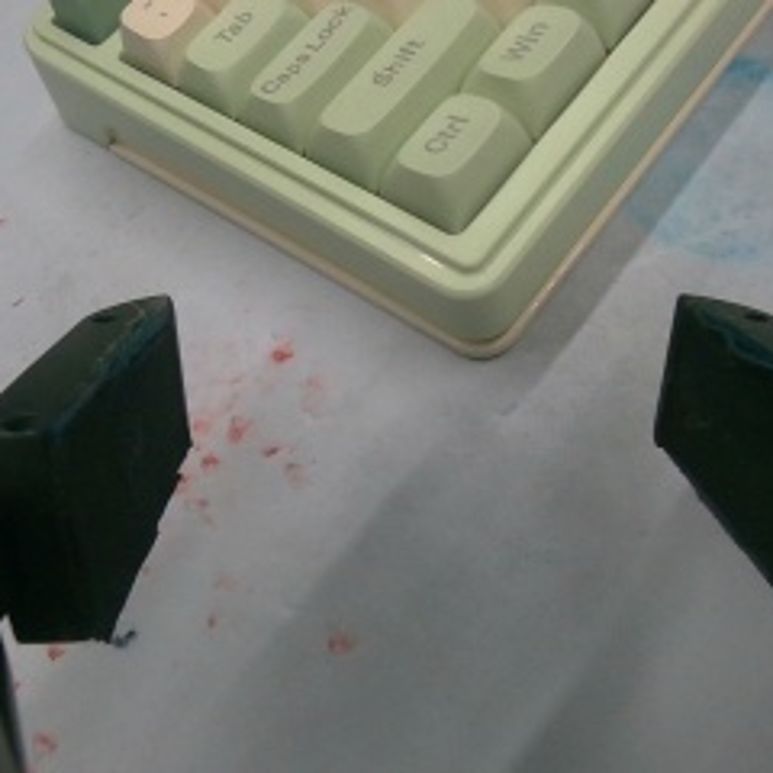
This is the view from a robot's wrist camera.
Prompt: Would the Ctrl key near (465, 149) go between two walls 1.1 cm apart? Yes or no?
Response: no

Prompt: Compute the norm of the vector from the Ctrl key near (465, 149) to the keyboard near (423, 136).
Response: 0.9 cm

